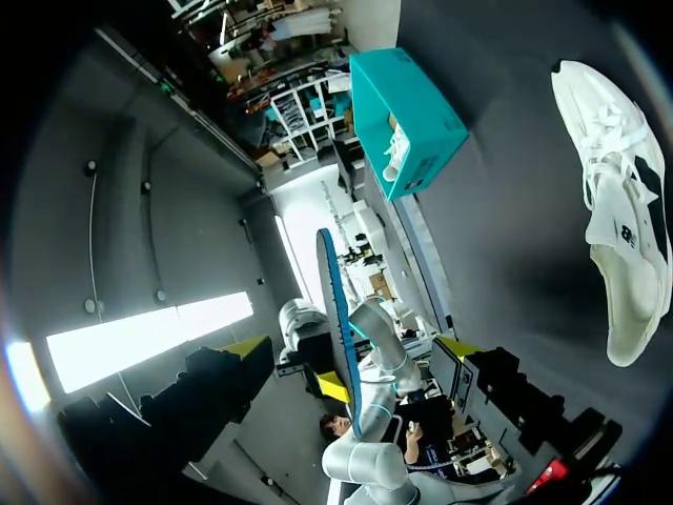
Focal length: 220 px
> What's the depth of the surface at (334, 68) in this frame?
Approximately 233.8 centimetres.
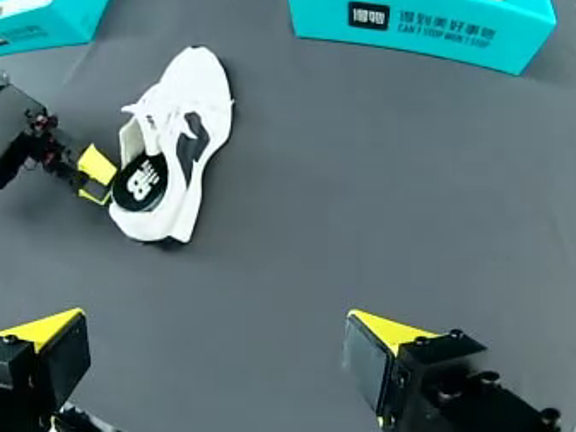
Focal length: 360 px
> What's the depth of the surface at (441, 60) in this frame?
Approximately 47.0 centimetres.
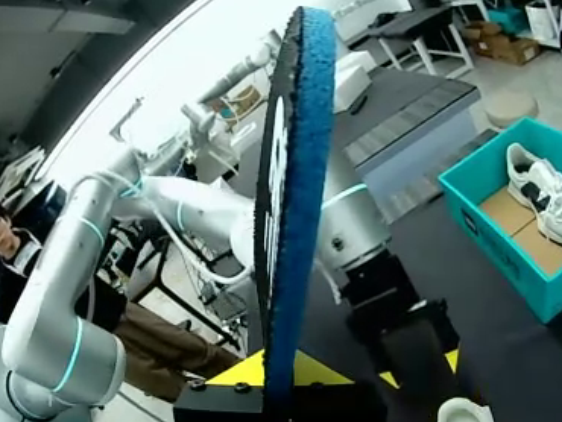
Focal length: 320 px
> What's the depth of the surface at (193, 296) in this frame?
Approximately 280.1 centimetres.
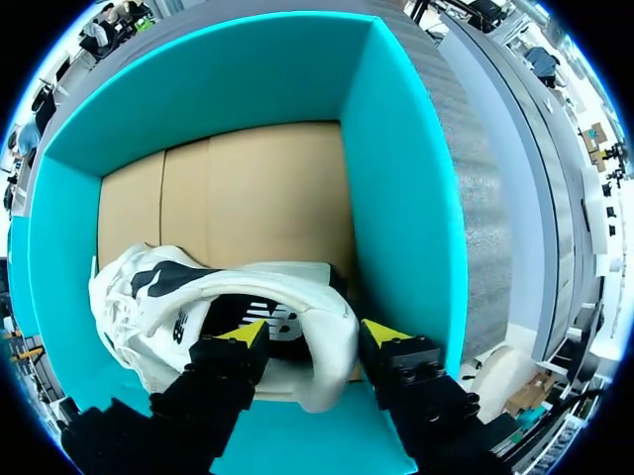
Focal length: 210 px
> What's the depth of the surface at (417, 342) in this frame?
Approximately 7.2 centimetres.
